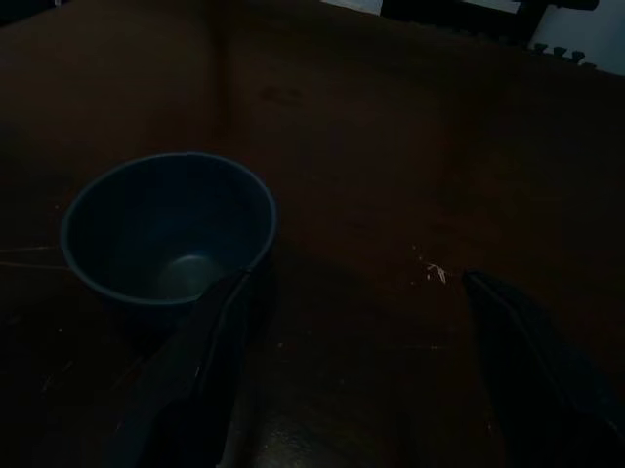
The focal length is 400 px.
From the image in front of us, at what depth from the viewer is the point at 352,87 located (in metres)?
0.435

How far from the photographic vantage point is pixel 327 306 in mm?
235

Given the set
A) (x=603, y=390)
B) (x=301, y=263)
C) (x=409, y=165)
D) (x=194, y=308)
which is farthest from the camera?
(x=409, y=165)

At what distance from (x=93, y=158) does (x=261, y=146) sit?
133 mm

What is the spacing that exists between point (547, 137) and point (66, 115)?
45.5 cm

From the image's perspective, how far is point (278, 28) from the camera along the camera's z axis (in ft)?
1.759

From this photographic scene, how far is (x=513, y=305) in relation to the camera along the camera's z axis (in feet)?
0.280

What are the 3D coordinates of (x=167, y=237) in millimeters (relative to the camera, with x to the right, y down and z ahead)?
(-83, 5, 229)

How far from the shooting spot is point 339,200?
30.3 cm

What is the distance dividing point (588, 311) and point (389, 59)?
369 millimetres

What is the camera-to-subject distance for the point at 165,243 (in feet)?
0.751

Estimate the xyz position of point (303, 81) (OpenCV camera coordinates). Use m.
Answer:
(-0.009, -0.163, 0.436)

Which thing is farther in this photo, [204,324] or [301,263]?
[301,263]

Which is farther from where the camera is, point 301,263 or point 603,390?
point 301,263

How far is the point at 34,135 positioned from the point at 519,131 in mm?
446

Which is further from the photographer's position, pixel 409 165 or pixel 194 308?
pixel 409 165

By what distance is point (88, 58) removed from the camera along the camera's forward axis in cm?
42.9

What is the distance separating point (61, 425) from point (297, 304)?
12.6 centimetres

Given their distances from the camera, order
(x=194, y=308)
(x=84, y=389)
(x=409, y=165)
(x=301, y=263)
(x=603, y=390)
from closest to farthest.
1. (x=603, y=390)
2. (x=194, y=308)
3. (x=84, y=389)
4. (x=301, y=263)
5. (x=409, y=165)

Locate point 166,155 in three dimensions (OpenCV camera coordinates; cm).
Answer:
(-7.6, -3.9, 20.9)

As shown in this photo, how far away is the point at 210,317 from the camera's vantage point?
0.269 feet

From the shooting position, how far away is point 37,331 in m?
0.207

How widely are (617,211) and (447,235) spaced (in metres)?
0.160
